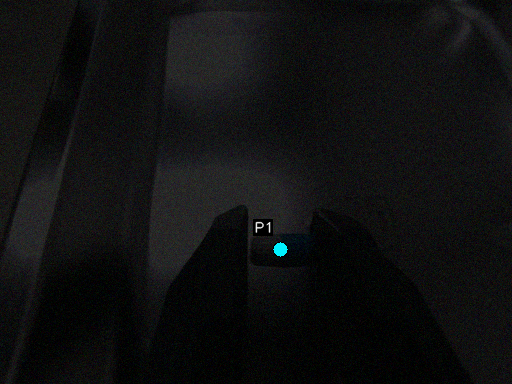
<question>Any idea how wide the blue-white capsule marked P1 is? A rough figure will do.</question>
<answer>1 cm</answer>
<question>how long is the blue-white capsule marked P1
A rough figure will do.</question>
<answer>2 cm</answer>
